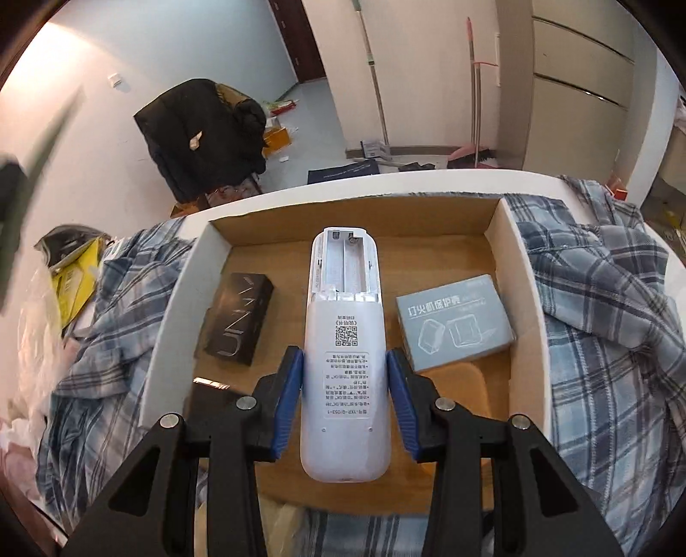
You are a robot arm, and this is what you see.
* **camera proximity the white tabletop at 386,182 vs the cardboard box at 171,325:** The cardboard box.
* **the white remote control at 343,355 grasp width:** 0.04 meters.
* **proximity winner the long black box at 240,319 vs the grey packet at 454,327:** The grey packet.
